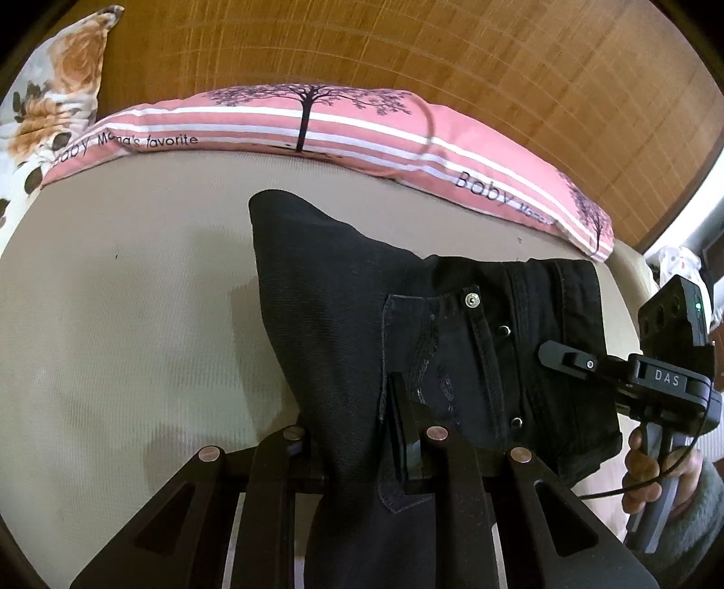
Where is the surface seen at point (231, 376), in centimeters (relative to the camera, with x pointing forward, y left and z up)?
(16.9, 8.9, -4.8)

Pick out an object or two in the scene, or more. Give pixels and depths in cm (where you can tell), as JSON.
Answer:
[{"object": "black denim pants", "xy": [434, 345]}, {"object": "pink striped pillow", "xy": [362, 127], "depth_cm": 25.9}, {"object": "beige ribbed mattress", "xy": [113, 326]}, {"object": "wooden headboard", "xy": [407, 55]}]

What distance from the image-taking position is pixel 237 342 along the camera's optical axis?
18.1 centimetres

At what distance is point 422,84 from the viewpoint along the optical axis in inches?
13.62

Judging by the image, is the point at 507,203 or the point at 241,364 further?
the point at 507,203

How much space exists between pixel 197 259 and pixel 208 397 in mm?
113

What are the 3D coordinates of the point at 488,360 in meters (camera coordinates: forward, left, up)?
(0.149, -0.073, -0.032)

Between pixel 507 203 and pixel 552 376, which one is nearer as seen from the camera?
pixel 552 376

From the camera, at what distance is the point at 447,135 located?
0.278 meters

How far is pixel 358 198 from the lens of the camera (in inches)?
11.31

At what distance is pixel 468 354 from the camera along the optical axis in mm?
148

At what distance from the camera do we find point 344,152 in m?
0.280

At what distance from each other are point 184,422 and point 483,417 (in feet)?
0.609

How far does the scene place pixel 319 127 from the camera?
0.253 meters

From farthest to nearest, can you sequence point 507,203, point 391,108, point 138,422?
point 507,203 > point 391,108 > point 138,422

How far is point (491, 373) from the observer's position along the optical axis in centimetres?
14.7

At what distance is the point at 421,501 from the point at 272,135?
0.335 metres

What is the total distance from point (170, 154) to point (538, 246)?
1.800 feet
